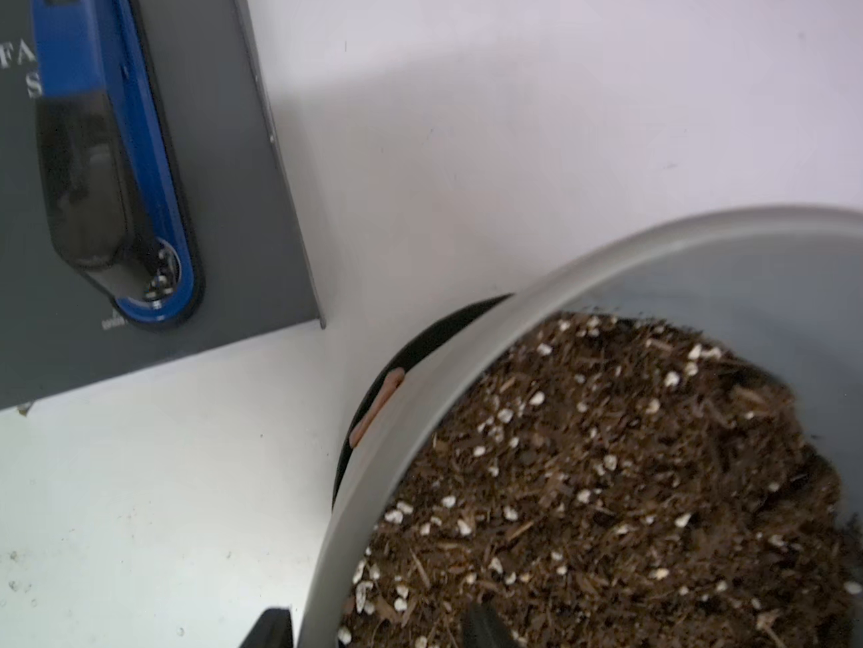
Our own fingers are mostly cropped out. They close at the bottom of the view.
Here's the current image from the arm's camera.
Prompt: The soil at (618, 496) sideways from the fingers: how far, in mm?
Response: 78 right

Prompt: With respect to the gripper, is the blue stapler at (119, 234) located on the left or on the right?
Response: left

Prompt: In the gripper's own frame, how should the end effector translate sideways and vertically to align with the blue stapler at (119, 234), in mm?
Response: 90 left; 58 up

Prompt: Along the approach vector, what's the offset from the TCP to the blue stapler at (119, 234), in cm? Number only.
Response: 9.6

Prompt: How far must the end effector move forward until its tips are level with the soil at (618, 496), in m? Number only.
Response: 0.053

